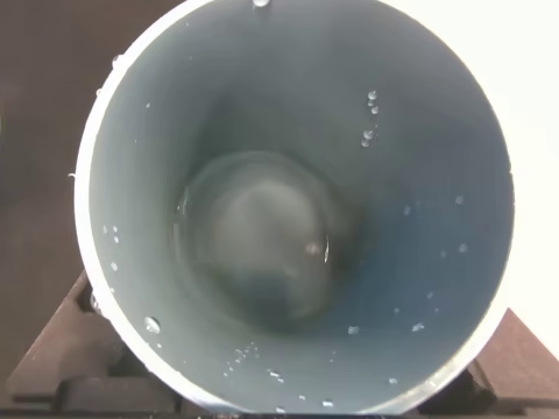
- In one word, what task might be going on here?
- Pouring
- Of the mint-green cup at (x=295, y=210) and point (x=121, y=352), which has the smaller depth? Answer in a sentence.
- It's point (x=121, y=352).
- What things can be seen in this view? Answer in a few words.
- cup, water droplets, dark gripper jaws
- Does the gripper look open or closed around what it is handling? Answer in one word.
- Closed
